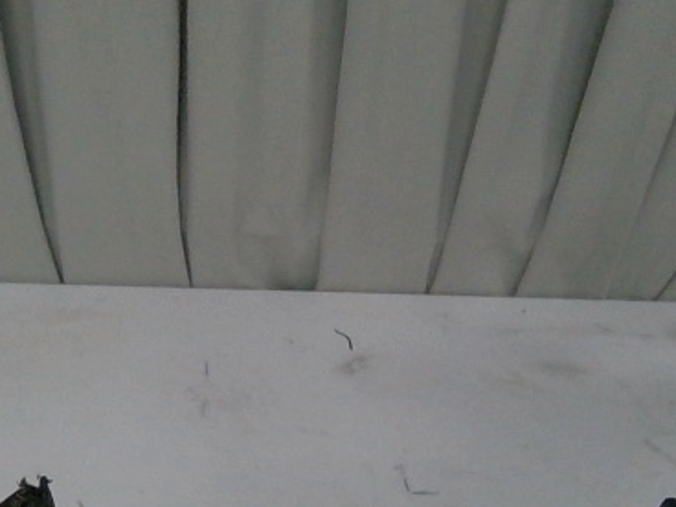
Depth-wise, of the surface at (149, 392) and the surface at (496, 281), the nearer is the surface at (149, 392).
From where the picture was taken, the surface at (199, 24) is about 55.9 centimeters away.
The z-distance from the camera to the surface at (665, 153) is 64.4 centimeters.
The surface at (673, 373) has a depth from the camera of 62.2 centimeters.
